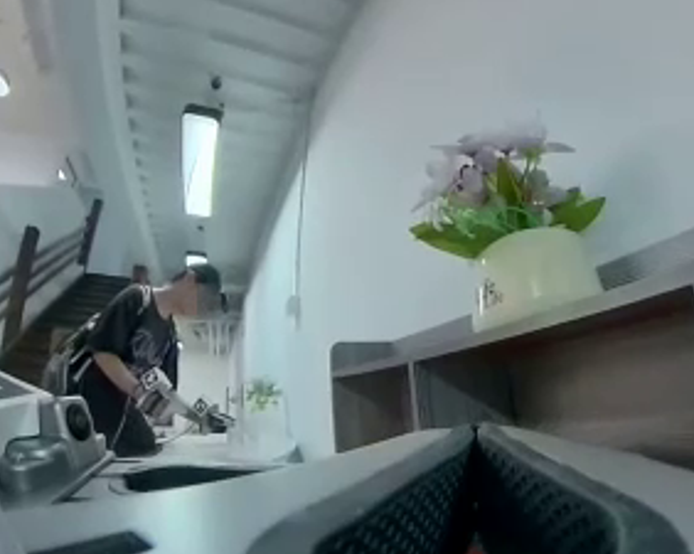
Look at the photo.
Query: How far into the scene is the spot at pixel [456, 316], counting from the camera?
Result: 55.6 centimeters
Query: How far into the scene is the spot at pixel [557, 341], counting from the camera?
Result: 32.2 centimeters
Query: How far into the scene is the spot at pixel [207, 119], counting from the camera?
Result: 190.2 centimeters
Query: How far into the scene is the spot at pixel [382, 33], counting from the camera?
Result: 112.3 centimeters
Query: How far into the scene is the spot at pixel [596, 400], counting from the camera?
Result: 30.3 centimeters
Query: How far into the scene is the spot at pixel [397, 205], counting from the camera?
Result: 81.5 centimeters
Query: How far is it from the spot at pixel [362, 77] over to the spot at pixel [207, 119]?
Result: 101.6 centimeters
